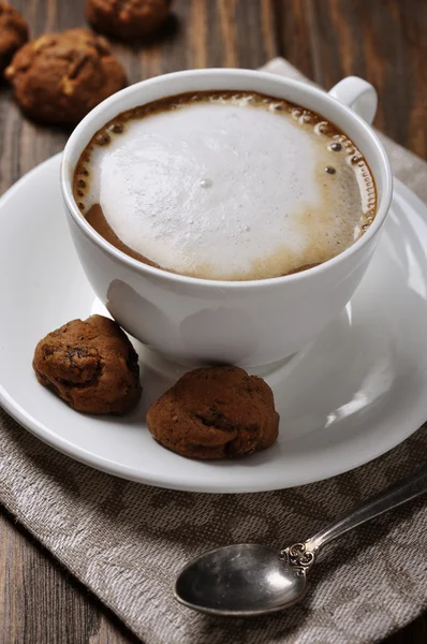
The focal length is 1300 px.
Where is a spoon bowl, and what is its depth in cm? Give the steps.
Location: (239, 582)
Edges: (175, 584), (305, 579)
Apparent size = √((305 - 175)² + (584 - 579)²) = 130 px
True size ≈ 3.5 cm
Depth = focal length · true size / apparent size = 1300 · 3.5 / 130 = 35.0 cm
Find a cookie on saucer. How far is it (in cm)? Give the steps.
Location: (216, 414)
Edges: (147, 419), (276, 411)
Apparent size = √((276 - 147)² + (419 - 411)²) = 129 px
True size ≈ 3.6 cm
Depth = focal length · true size / apparent size = 1300 · 3.6 / 129 = 36.3 cm
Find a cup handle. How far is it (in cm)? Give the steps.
Location: (356, 97)
Edges: (339, 82), (374, 112)
Apparent size = √((374 - 339)² + (112 - 82)²) = 46 px
True size ≈ 1.5 cm
Depth = focal length · true size / apparent size = 1300 · 1.5 / 46 = 42.4 cm
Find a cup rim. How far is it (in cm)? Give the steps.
Location: (205, 280)
Edges: (60, 177), (392, 190)
Apparent size = √((392 - 60)² + (190 - 177)²) = 332 px
True size ≈ 9.2 cm
Depth = focal length · true size / apparent size = 1300 · 9.2 / 332 = 36.0 cm
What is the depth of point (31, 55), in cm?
51.6
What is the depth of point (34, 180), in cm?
43.4
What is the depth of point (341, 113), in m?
0.403
